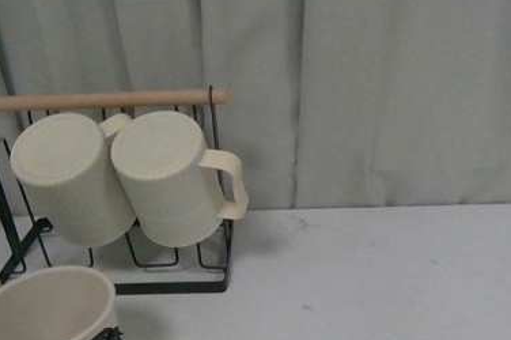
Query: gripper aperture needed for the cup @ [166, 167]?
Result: ~0.090 metres.
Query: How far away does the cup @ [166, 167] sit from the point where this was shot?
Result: ~0.419 metres.
